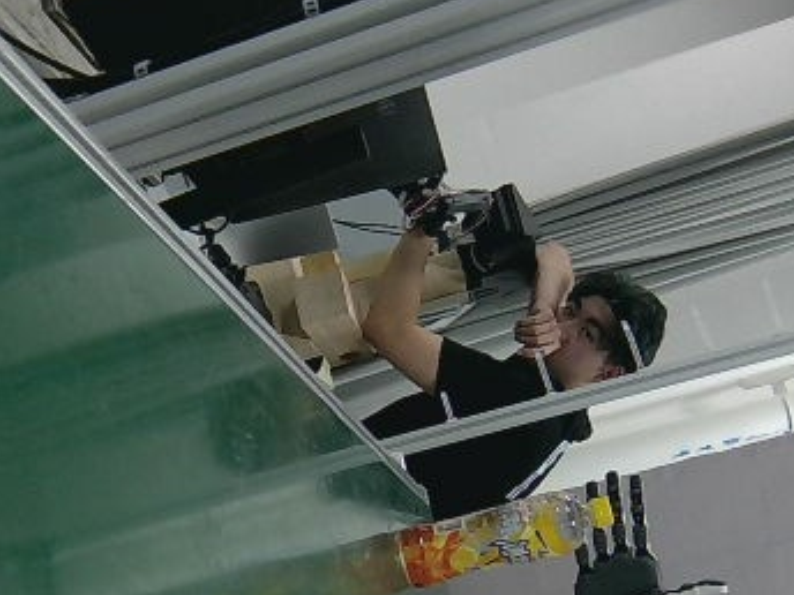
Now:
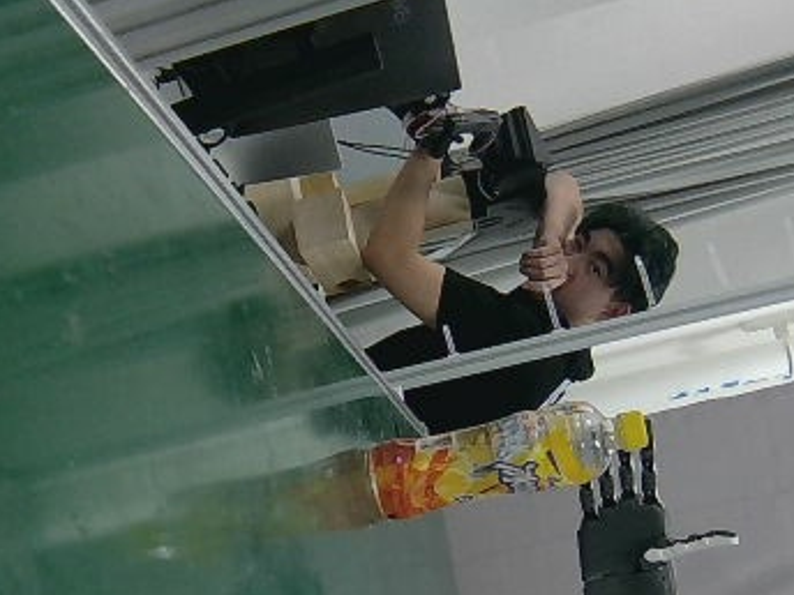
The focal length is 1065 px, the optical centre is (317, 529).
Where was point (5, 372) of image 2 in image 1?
[26, 442]
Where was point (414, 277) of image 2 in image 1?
[413, 348]
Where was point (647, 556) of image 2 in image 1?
out of view
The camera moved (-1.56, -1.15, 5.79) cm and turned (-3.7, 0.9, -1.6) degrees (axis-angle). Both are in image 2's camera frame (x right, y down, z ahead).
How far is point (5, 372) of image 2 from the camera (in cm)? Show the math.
Same point in image 1: (26, 442)
Lens distortion: small
Without the rotation = (26, 442) rotated by (3.7, -0.9, 1.6) degrees = (9, 363)
Disparity in y = 363 - 372 = -9 px, too small to triangulate
Estimated depth ≈ 27.5 cm
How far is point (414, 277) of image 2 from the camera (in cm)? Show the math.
Same point in image 1: (413, 348)
Lens distortion: small
Without the rotation = (413, 348) rotated by (3.7, -0.9, 1.6) degrees = (403, 279)
Disparity in x = 403 - 414 = -11 px
Pixels from centre = 403 - 317 = 86 px
Depth = (focal length × move right - pixels from centre × move ahead) / disparity = (1065 × (-1.56) - 86 × 5.79) / (-11) = (-1661.4 - 497.94) / (-11) = -2159.34 / (-11) = 196.3 cm
